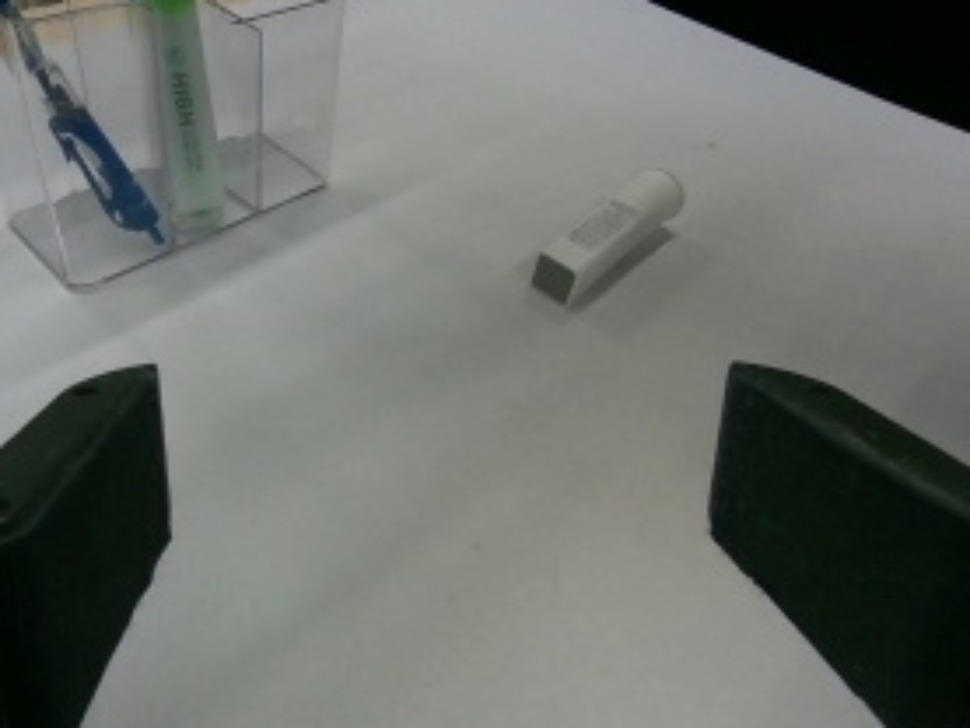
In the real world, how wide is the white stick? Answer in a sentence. Width-wise, the white stick comes in at 2.4 centimetres.
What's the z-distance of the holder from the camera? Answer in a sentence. Relative to the camera, the holder sits at a depth of 29.4 centimetres.
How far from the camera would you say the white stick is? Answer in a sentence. Measured from the camera, the white stick is 30.9 centimetres away.
